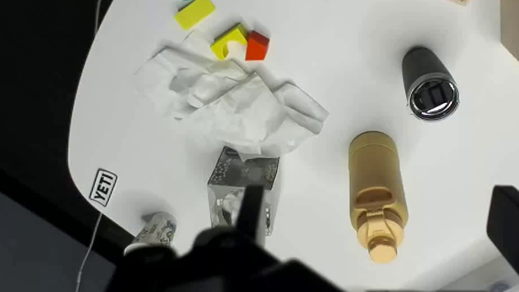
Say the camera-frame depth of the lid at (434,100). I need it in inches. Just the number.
23.5
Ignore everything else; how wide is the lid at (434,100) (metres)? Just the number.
0.067
